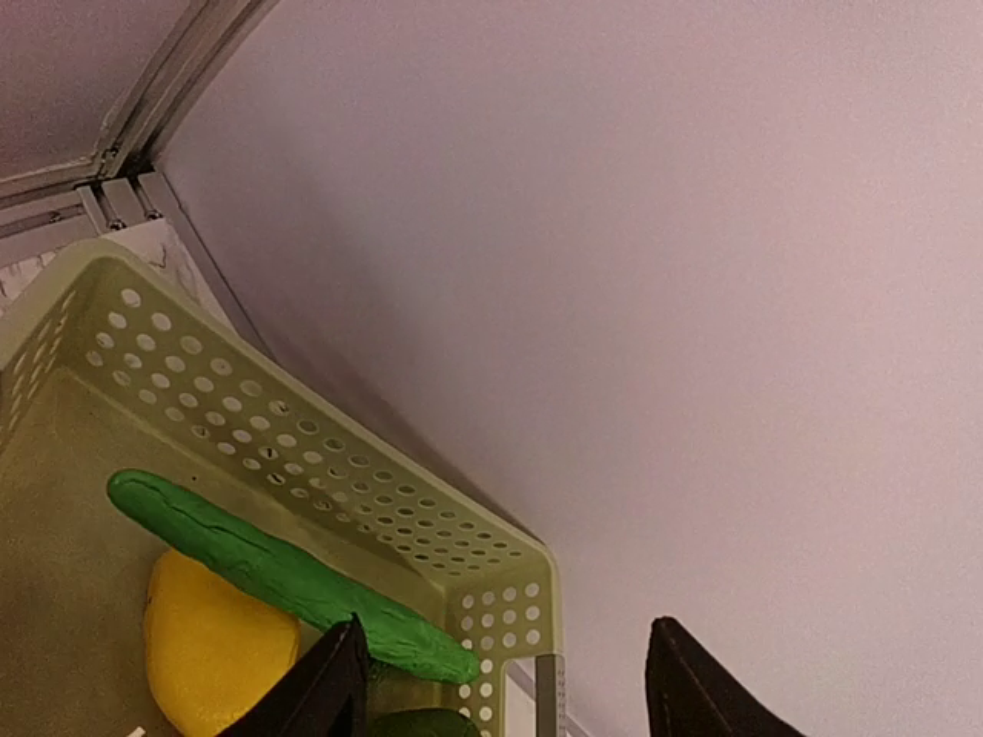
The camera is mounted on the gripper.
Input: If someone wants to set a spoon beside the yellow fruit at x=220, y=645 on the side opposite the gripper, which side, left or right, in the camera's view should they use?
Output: Left
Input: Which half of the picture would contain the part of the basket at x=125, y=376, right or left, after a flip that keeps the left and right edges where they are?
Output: Left
